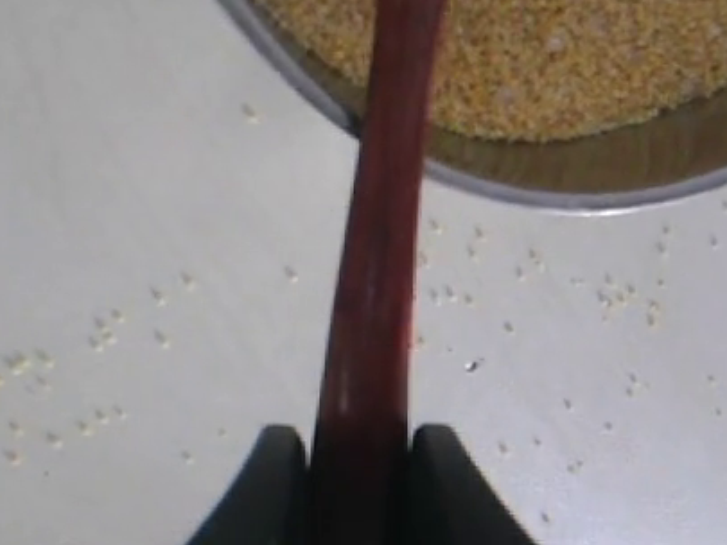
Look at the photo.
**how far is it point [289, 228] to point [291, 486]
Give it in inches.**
~3.8 inches.

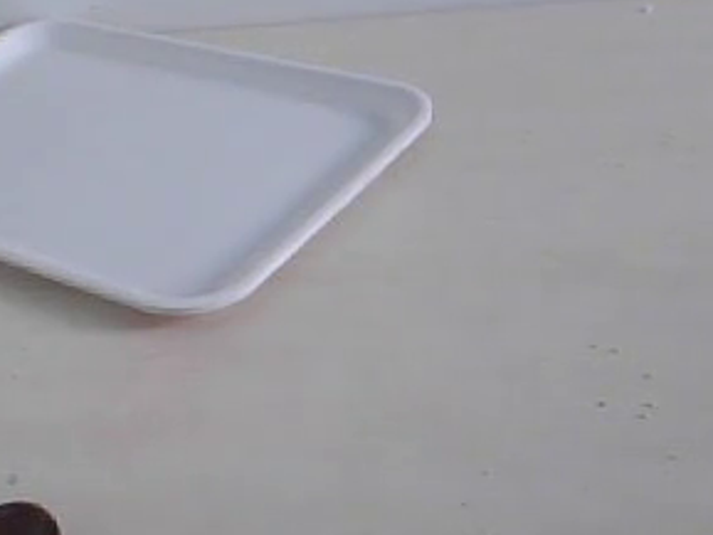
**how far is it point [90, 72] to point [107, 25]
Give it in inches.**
~1.9 inches.

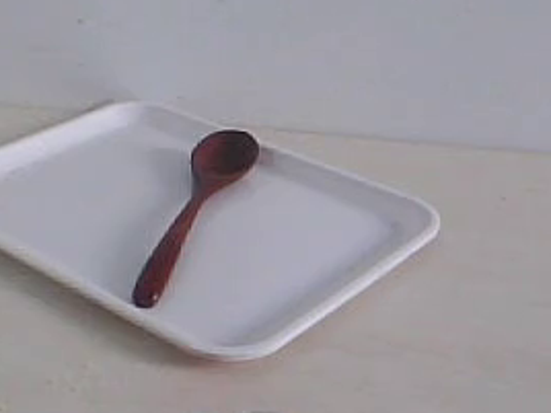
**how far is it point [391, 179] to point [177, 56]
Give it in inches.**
~6.6 inches.

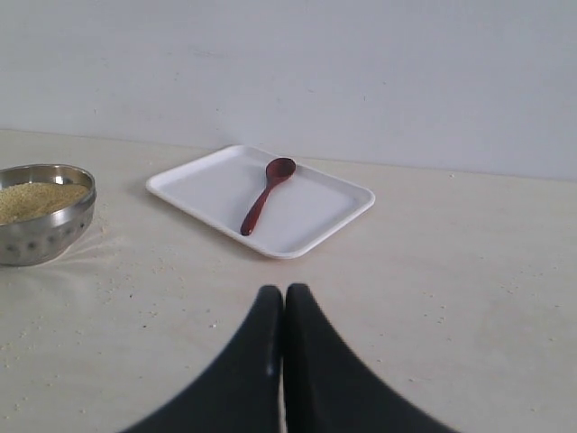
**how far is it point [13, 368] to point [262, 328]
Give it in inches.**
~13.2 inches.

